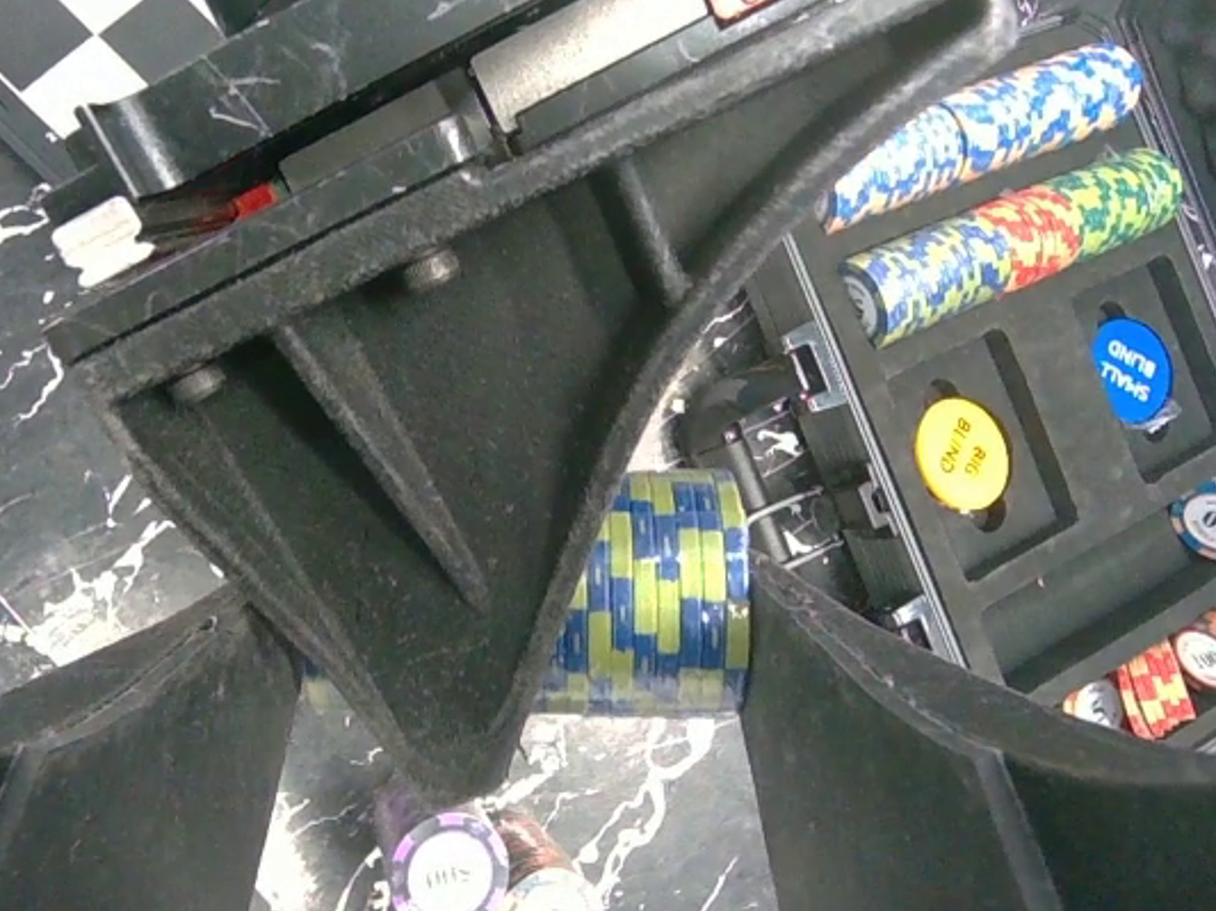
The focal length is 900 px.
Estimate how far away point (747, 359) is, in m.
0.408
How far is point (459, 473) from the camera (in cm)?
10.5
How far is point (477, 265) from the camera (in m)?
0.096
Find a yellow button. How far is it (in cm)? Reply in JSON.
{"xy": [961, 446], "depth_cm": 38.6}
